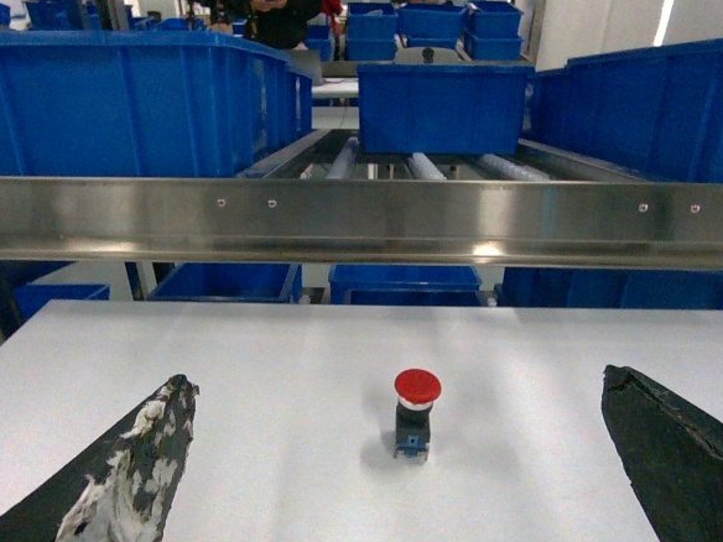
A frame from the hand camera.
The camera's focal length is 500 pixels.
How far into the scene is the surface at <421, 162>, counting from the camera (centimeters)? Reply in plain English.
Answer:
Looking through the camera, the surface at <421, 162> is about 92.8 cm away.
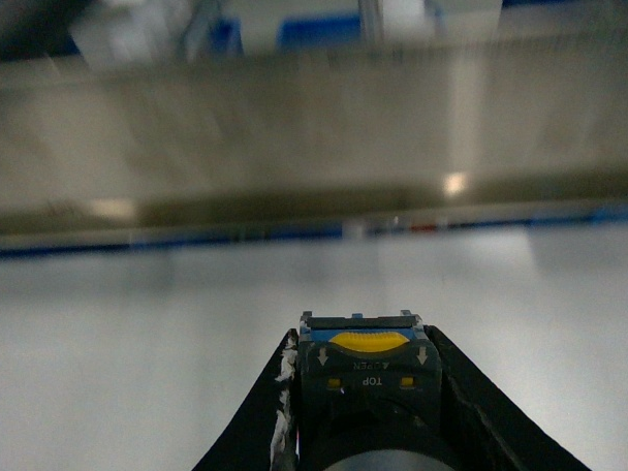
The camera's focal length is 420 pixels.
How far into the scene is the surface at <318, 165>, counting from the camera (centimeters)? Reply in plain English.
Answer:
Looking through the camera, the surface at <318, 165> is about 21.9 cm away.
